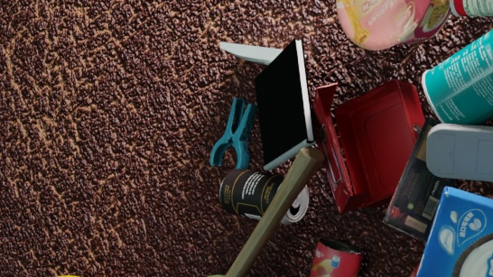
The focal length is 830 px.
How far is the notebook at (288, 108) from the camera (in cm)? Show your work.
Opposite edges: (299, 39), (266, 163)
Real span across the view ≈ 18.7 cm
Apparent span = √((299 − 266)² + (163 − 39)²) = 128 px
Depth = focal length × real span ÷ apparent span = 830 × 18.7 ÷ 128 = 121.3 cm
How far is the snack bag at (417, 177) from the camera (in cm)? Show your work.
Opposite edges: (438, 122), (393, 228)
Real span across the view ≈ 14.9 cm
Apparent span = √((438 − 393)² + (228 − 122)²) = 115 px
Depth = focal length × real span ÷ apparent span = 830 × 14.9 ÷ 115 = 107.5 cm
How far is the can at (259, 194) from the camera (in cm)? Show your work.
Opposite edges: (219, 186), (308, 205)
Real span across the view ≈ 13.7 cm
Apparent span = √((308 − 219)² + (205 − 186)²) = 91 px
Depth = focal length × real span ÷ apparent span = 830 × 13.7 ÷ 91 = 125.0 cm
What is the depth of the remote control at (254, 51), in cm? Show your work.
Opposite edges: (218, 44), (281, 52)
Real span across the view ≈ 9.8 cm
Apparent span = √((281 − 218)² + (52 − 44)²) = 64 px
Depth = focal length × real span ÷ apparent span = 830 × 9.8 ÷ 64 = 127.1 cm
